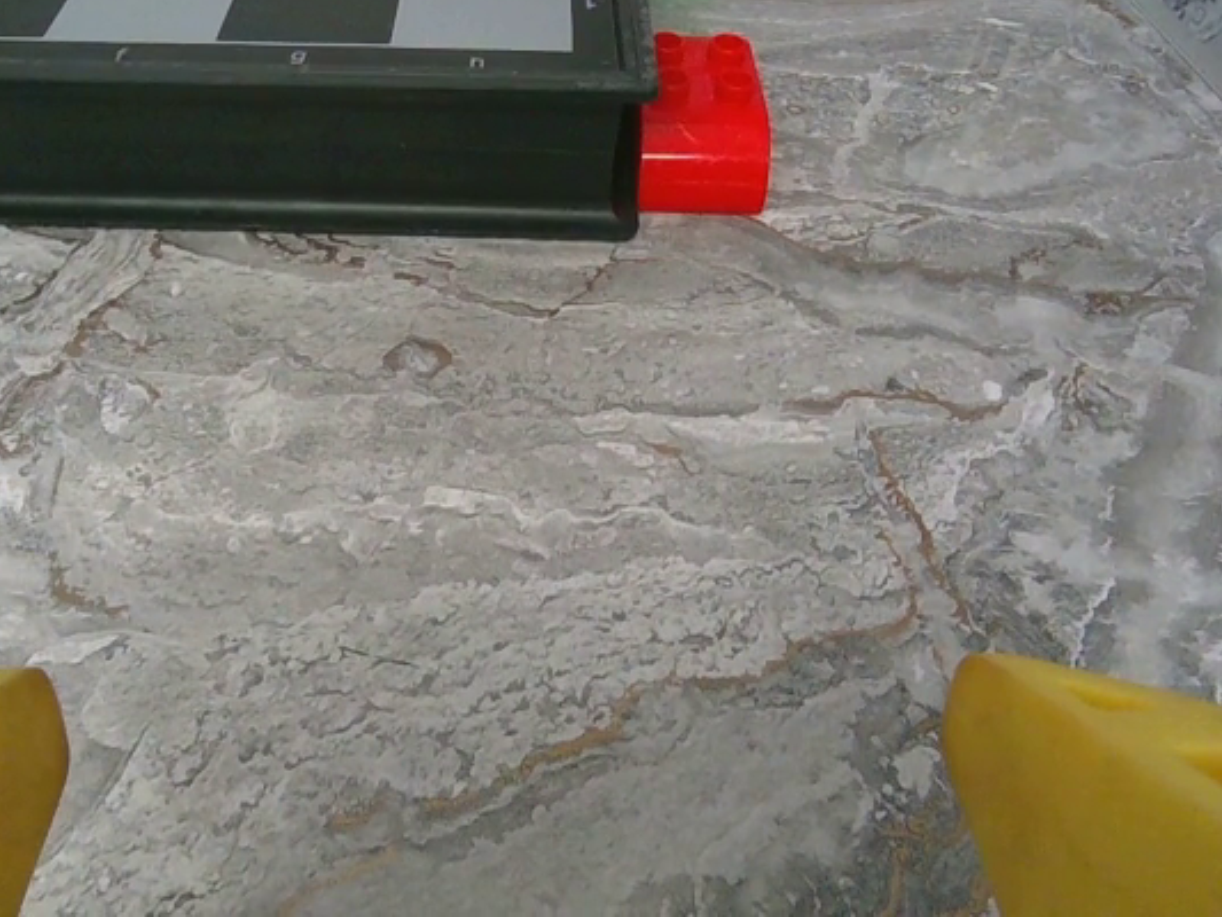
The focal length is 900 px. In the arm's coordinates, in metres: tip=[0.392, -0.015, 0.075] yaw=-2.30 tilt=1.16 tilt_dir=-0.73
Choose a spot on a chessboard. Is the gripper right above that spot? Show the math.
Chessboard: pixel (143, 21)
Going straight down, the gripper lands at: (504, 845)
Error right in the image ≈ -0.081 m
Error up in the image ≈ 0.163 m
Image right, in the arm's axes = (cos(yaw), sin(yaw)) = (cos(-2.30), sin(-2.30)) = (-0.666, -0.746)
Image up, in the arm's axes = (-sin(yaw), cos(yaw)) = (0.746, -0.666)
Move = error right × image right + error up × image up = -0.081 × (-0.666, -0.746) + 0.163 × (0.746, -0.666) = (0.176, -0.048) m
Goal = tip + move = (0.392, -0.015) + (0.176, -0.048) = (0.568, -0.063) m
Length of the move = √(0.176² + (-0.048)²) = 0.182 m
Lined up (within 0.02 m)? 0.182 ≥ 0.02, so no
